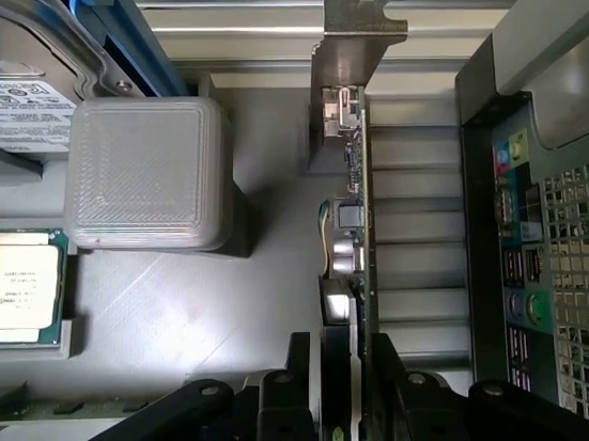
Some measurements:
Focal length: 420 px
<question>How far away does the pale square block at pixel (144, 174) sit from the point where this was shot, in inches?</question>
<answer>2.9 in</answer>
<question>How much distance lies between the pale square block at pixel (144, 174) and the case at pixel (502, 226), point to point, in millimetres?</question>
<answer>174 mm</answer>
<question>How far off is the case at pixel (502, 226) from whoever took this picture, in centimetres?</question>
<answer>19.8 cm</answer>
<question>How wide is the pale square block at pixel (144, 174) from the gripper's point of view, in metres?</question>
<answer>0.030 m</answer>
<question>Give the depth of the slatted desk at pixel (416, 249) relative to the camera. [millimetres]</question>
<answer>219 mm</answer>
